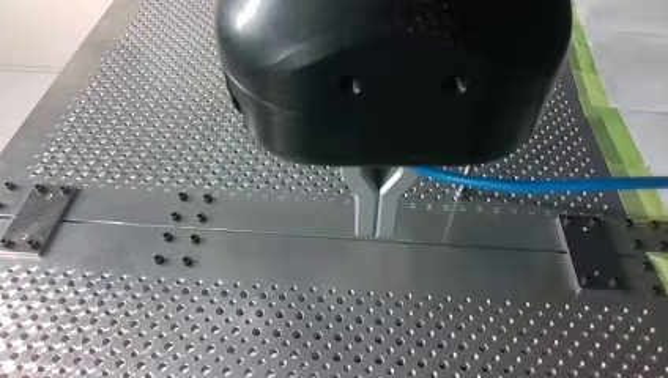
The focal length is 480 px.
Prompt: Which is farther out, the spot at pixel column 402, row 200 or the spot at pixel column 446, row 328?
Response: The spot at pixel column 402, row 200

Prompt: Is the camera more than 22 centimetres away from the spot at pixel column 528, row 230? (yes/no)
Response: Yes

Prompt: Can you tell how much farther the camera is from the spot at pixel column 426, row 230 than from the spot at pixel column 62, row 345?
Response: 9.6 centimetres

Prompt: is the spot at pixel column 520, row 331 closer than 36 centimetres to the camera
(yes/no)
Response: No

